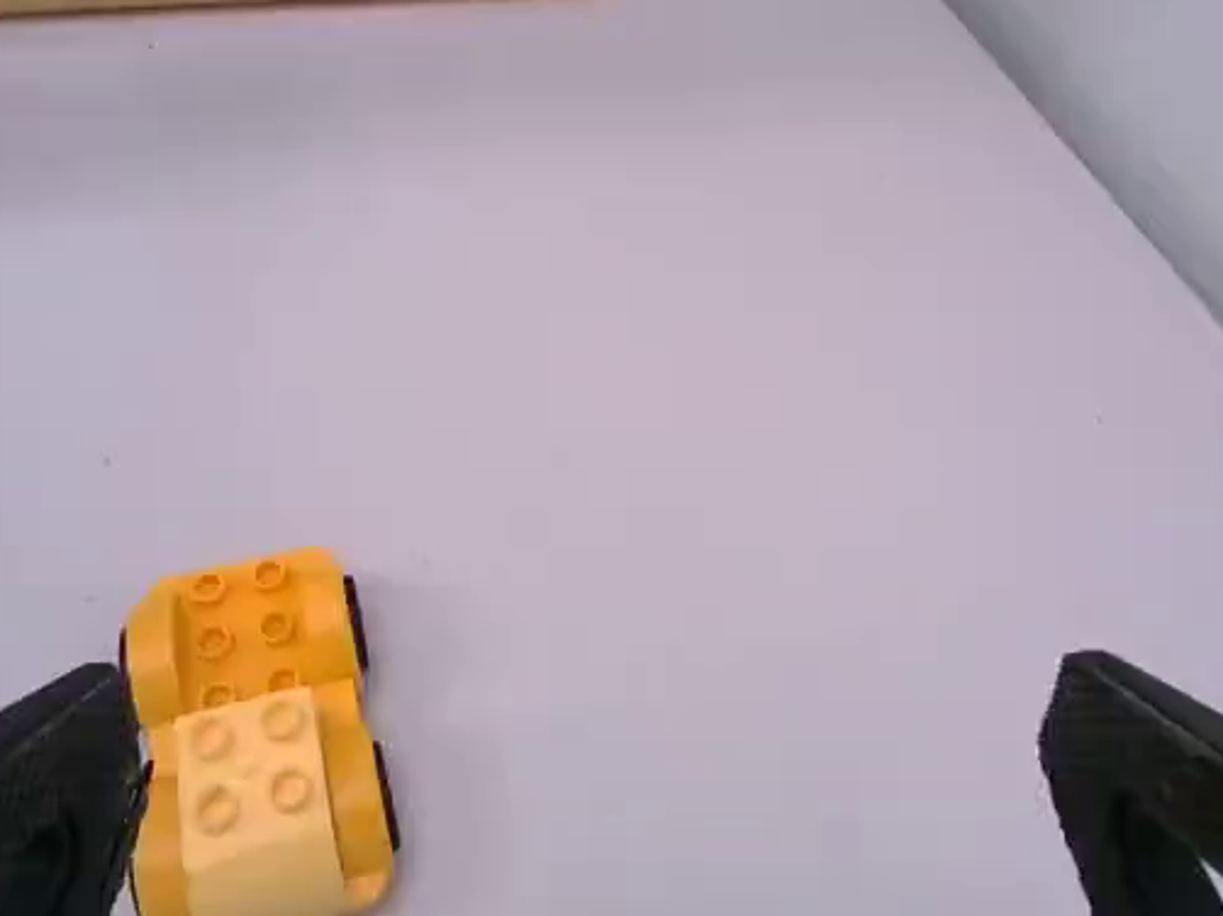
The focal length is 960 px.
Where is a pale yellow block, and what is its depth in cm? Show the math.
Location: (259, 844)
Edge pixels: (181, 831), (328, 806)
Size in the image = √((328 − 181)² + (831 − 806)²) = 149 px
Actual size ≈ 3.2 cm
Depth = focal length × actual size ÷ size in the image = 960 × 3.2 ÷ 149 = 20.6 cm
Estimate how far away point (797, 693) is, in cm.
28.2
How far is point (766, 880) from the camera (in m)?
0.249
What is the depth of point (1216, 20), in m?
0.418
